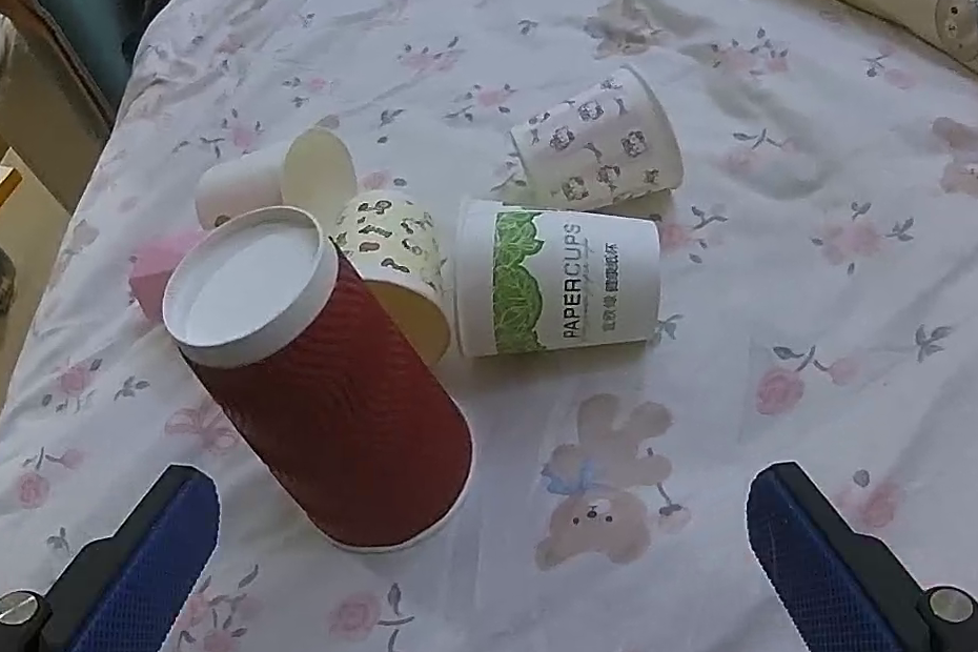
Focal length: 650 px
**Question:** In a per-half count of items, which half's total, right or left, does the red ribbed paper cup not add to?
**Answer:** right

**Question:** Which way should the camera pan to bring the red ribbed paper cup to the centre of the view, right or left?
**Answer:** left

